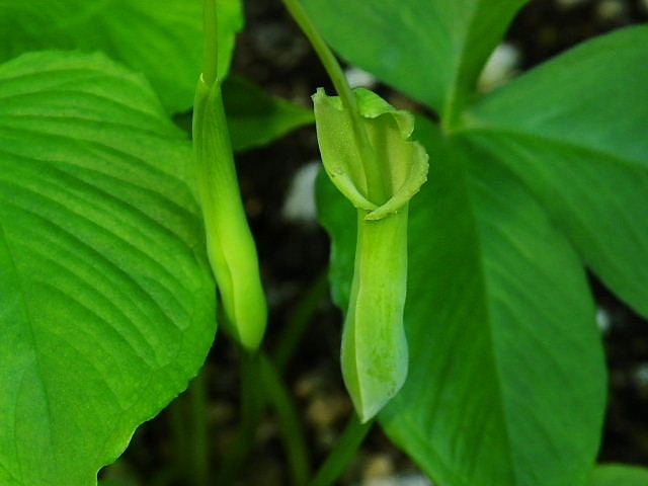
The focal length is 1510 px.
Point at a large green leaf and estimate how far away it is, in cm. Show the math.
Pixel: (258, 114)
Edge pixels: (225, 104), (311, 123)
Apparent size = sqrt((311 - 225)^2 + (123 - 104)^2) = 88 px
Real size ≈ 2.4 cm
Depth = focal length * real size / apparent size = 1510 * 2.4 / 88 = 41.2 cm
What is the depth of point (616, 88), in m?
0.419
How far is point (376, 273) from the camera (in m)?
0.322
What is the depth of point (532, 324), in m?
0.392
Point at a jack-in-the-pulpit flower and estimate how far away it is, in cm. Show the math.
Pixel: (374, 235)
Edge pixels: (365, 89), (377, 411)
Apparent size = sqrt((377 - 365)^2 + (411 - 89)^2) = 322 px
Real size ≈ 6.8 cm
Depth = focal length * real size / apparent size = 1510 * 6.8 / 322 = 31.9 cm
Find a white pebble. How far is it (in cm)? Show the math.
Pixel: (302, 195)
Edge pixels: (296, 222), (310, 162)
Apparent size = sqrt((310 - 296)^2 + (222 - 162)^2) = 62 px
Real size ≈ 2.3 cm
Depth = focal length * real size / apparent size = 1510 * 2.3 / 62 = 56.0 cm
